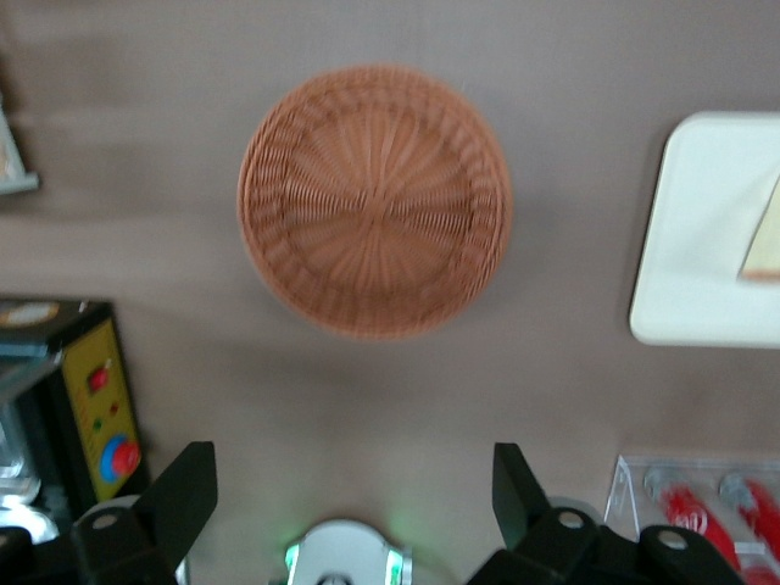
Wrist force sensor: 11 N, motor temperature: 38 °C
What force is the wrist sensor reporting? The wrist sensor reports a force of 11 N.
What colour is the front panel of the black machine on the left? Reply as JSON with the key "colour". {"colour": "yellow"}
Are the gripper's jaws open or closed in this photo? The gripper is open.
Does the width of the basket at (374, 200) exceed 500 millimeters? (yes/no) no
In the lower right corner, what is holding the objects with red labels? A clear plastic container
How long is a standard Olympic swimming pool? 50 metres
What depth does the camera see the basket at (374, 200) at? 538 millimeters
